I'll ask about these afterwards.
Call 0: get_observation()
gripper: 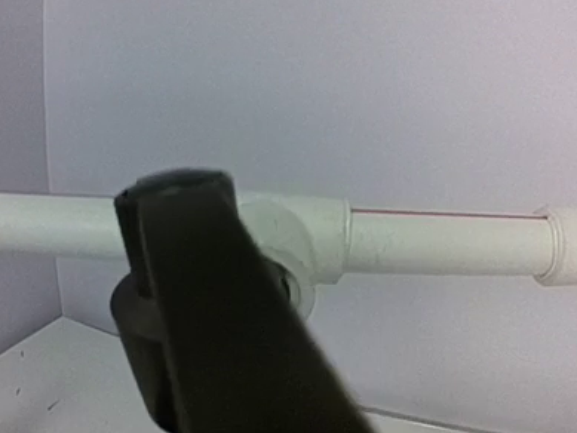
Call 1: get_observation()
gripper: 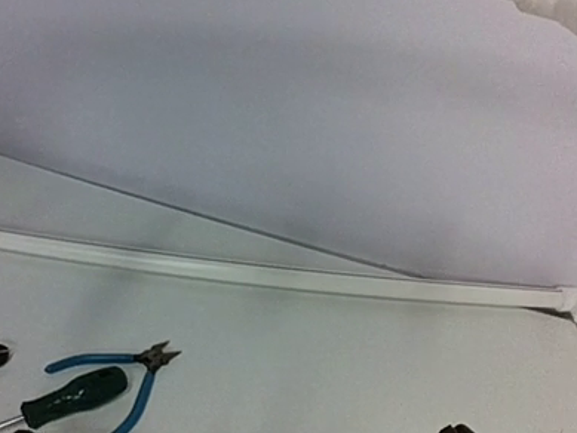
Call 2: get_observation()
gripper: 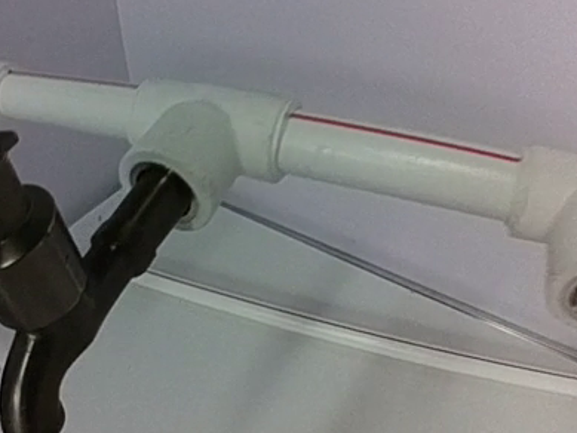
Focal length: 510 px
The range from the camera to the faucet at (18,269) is 10.8 cm.
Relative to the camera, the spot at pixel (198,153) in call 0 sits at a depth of 65.9 cm.
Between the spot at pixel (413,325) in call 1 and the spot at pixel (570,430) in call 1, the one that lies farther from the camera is the spot at pixel (413,325) in call 1.
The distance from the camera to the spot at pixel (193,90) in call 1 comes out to 63.0 cm.
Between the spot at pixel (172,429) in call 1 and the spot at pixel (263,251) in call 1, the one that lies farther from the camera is the spot at pixel (263,251) in call 1.
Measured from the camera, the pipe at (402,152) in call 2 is 17.1 cm away.
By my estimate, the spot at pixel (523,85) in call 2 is 44.3 cm from the camera.
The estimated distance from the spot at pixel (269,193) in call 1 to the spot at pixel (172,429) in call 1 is 35.3 cm.
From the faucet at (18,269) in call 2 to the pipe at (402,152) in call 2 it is 12.5 cm.
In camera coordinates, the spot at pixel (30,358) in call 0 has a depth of 68.9 cm.
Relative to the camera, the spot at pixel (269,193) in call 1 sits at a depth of 67.7 cm.
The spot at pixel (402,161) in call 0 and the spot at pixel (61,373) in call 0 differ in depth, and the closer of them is the spot at pixel (402,161) in call 0.
